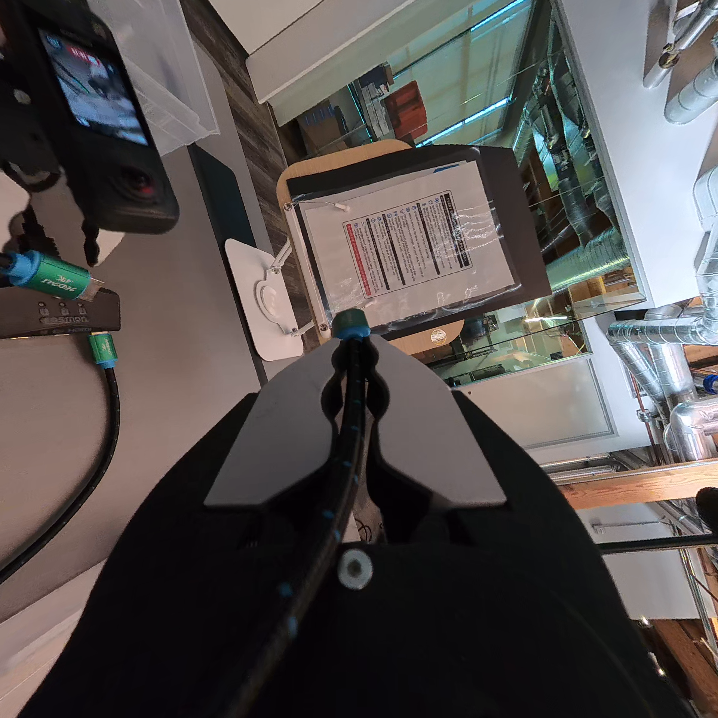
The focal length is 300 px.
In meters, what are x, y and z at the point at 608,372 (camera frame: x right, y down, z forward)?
(2.832, 0.155, 3.418)

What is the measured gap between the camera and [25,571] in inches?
8.25

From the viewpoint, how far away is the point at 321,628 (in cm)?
4.4

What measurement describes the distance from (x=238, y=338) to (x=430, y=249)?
13.24 inches

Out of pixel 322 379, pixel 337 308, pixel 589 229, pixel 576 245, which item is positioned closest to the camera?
pixel 322 379

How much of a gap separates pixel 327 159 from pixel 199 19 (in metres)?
2.974

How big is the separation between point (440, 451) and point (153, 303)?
39.9cm

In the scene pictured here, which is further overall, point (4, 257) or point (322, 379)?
point (4, 257)

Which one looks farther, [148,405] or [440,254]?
[440,254]

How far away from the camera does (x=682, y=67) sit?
2.024 meters

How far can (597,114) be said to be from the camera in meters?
2.181

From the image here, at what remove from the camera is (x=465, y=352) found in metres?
4.444

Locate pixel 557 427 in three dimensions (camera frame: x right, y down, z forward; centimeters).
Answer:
(243.9, 83.9, 370.4)

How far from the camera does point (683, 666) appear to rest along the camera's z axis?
14.671 ft

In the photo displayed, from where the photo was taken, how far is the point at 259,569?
0.050 m

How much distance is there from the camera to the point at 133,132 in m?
0.158

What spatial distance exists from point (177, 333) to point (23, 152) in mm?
225

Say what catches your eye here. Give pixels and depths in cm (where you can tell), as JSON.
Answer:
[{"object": "loose green plug", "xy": [54, 278], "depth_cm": 20.7}, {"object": "framed sheet", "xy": [411, 248], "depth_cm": 47.6}, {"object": "plugged-in plug", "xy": [103, 347], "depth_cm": 28.0}, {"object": "clear plastic bin", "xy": [167, 77]}, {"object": "switch", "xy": [58, 318], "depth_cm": 24.9}, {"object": "black HDMI cable", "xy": [351, 419]}]
